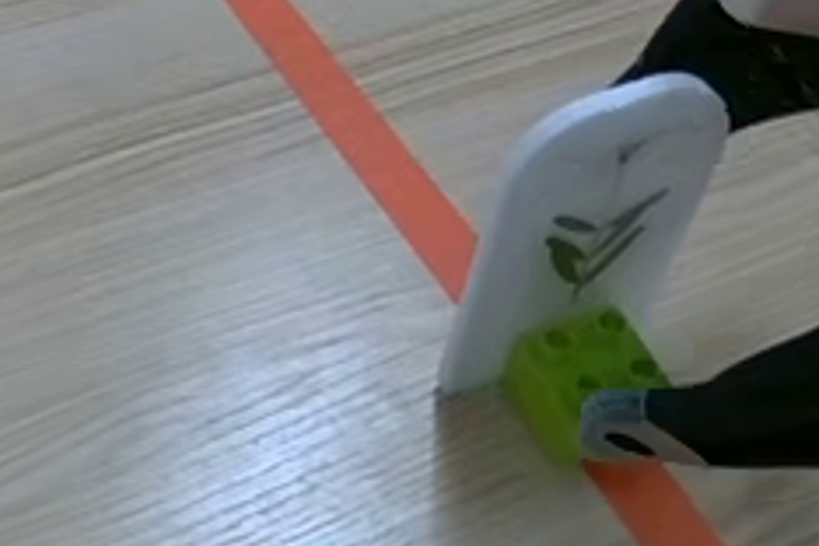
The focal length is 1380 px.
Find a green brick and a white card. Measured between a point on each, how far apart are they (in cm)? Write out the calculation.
Green brick: pixel (589, 379), depth ≈ 34.8 cm
White card: pixel (600, 232), depth ≈ 32.8 cm
Offset across the image ≈ 3.4 cm
Depth offset = 34.8 − 32.8 = 2.0 cm
Total distance = √(offset across the image² + depth offset²) = √(3.4² + 2.0²) = 3.9 cm
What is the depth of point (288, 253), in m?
0.387
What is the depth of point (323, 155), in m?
0.410
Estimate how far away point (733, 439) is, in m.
0.292
